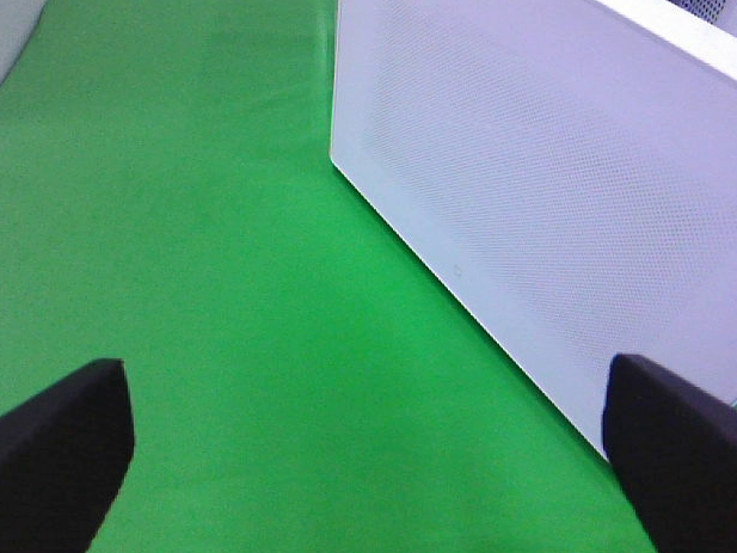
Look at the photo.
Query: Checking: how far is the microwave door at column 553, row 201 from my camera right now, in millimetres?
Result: ~316 millimetres
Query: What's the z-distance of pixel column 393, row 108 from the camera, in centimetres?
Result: ~40.4 centimetres
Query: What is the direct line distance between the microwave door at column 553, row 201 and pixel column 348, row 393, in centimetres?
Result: ~18.4 centimetres
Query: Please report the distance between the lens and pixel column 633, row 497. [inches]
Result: ~4.5 inches
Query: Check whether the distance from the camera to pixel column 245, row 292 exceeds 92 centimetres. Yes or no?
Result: no
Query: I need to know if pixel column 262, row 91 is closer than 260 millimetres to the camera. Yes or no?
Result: no
